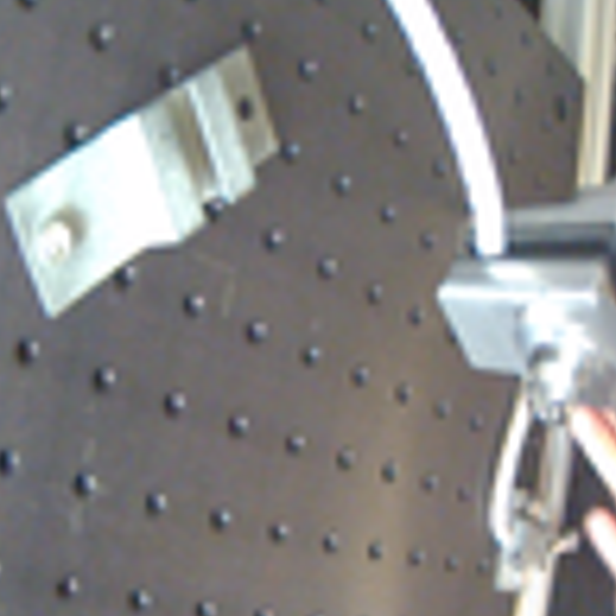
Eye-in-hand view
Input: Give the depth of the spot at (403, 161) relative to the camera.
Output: I'd estimate 26.9 cm.
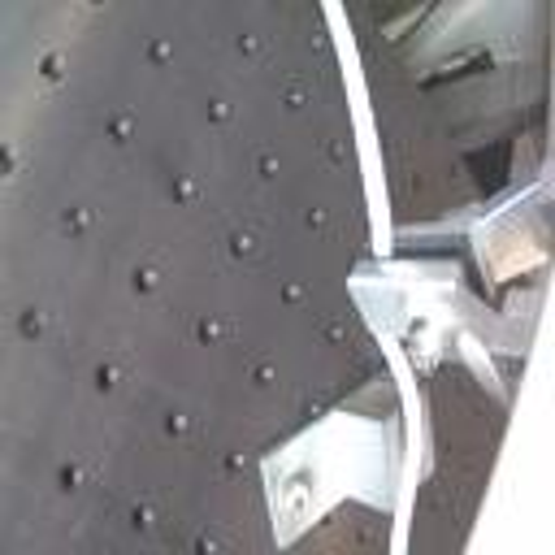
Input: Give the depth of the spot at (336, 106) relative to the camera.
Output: I'd estimate 18.2 cm.
